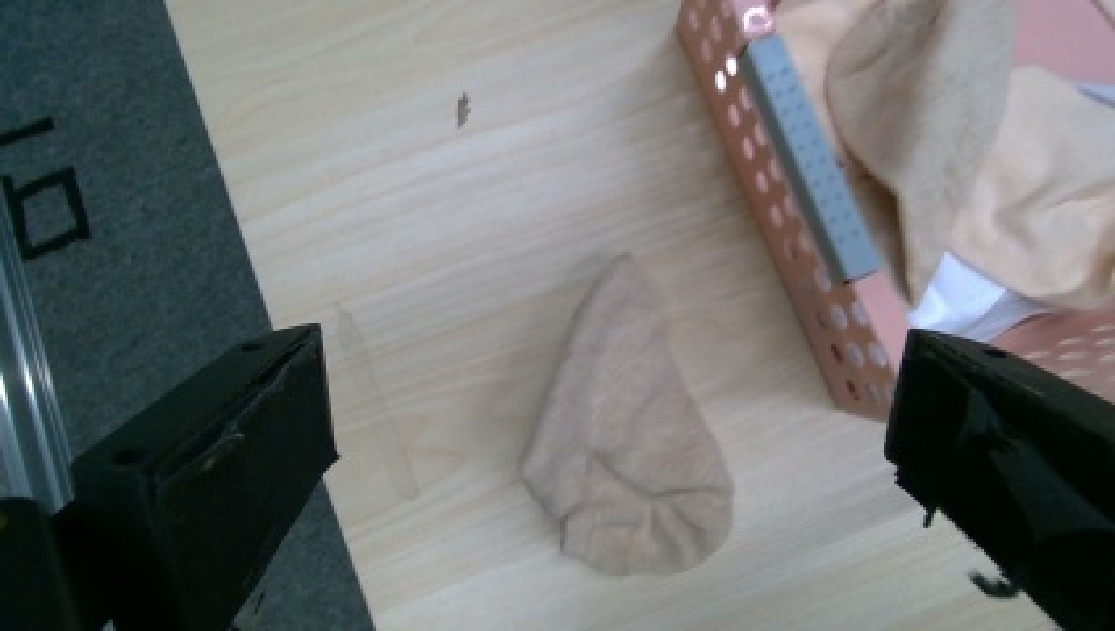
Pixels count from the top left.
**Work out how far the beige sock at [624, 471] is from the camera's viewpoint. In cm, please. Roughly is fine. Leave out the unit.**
24

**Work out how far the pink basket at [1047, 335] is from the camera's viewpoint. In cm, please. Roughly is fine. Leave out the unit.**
24

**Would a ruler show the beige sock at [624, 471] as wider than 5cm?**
Yep.

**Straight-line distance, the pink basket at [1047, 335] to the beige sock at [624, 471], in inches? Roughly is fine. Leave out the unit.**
7

